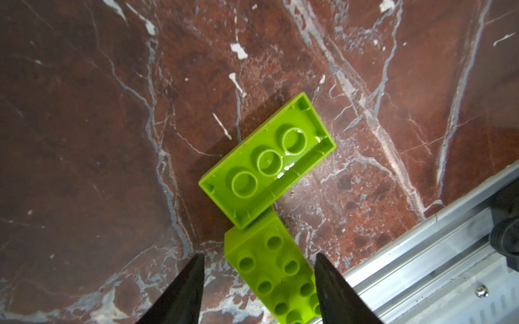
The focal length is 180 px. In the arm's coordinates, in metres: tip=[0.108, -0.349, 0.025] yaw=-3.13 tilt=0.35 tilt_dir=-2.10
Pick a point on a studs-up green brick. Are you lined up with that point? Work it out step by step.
Studs-up green brick: pixel (271, 269)
Where the gripper would land: (256, 266)
Error right in the image ≈ 0.006 m
Error up in the image ≈ 0.001 m
Image right, in the arm's axes = (cos(yaw), sin(yaw)) = (cos(-3.13), sin(-3.13)) = (-1.000, -0.012)
Image up, in the arm's axes = (-sin(yaw), cos(yaw)) = (0.012, -1.000)
Move = error right · image right + error up · image up = 0.006 · (-1.000, -0.012) + 0.001 · (0.012, -1.000) = (-0.006, -0.001) m
Target = tip + move = (0.108, -0.349) + (-0.006, -0.001) = (0.102, -0.350) m
Distance to move = √((-0.006)² + (-0.001)²) = 0.006 m
Lined up (within 0.02 m)? 0.006 < 0.02, so yes
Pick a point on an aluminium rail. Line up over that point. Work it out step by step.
Aluminium rail: pixel (421, 252)
Where the gripper would land: (256, 266)
Error right in the image ≈ 0.127 m
Error up in the image ≈ -0.019 m (as if seen from straight overhead; perspective puts the point's pixel above the landing spot)
Image right, in the arm's axes = (cos(yaw), sin(yaw)) = (cos(-3.13), sin(-3.13)) = (-1.000, -0.012)
Image up, in the arm's axes = (-sin(yaw), cos(yaw)) = (0.012, -1.000)
Move = error right · image right + error up · image up = 0.127 · (-1.000, -0.012) + (-0.019) · (0.012, -1.000) = (-0.127, 0.017) m
Target = tip + move = (0.108, -0.349) + (-0.127, 0.017) = (-0.019, -0.332) m
Distance to move = √((-0.127)² + 0.017²) = 0.128 m
Already lined up (within 0.02 m)? 0.128 ≥ 0.02, so no
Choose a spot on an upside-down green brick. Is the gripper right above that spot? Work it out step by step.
Upside-down green brick: pixel (268, 160)
Where the gripper would land: (256, 266)
Error right in the image ≈ 0.008 m
Error up in the image ≈ 0.051 m
Image right, in the arm's axes = (cos(yaw), sin(yaw)) = (cos(-3.13), sin(-3.13)) = (-1.000, -0.012)
Image up, in the arm's axes = (-sin(yaw), cos(yaw)) = (0.012, -1.000)
Move = error right · image right + error up · image up = 0.008 · (-1.000, -0.012) + 0.051 · (0.012, -1.000) = (-0.007, -0.051) m
Target = tip + move = (0.108, -0.349) + (-0.007, -0.051) = (0.101, -0.400) m
Distance to move = √((-0.007)² + (-0.051)²) = 0.051 m
Lined up (within 0.02 m)? 0.051 ≥ 0.02, so no
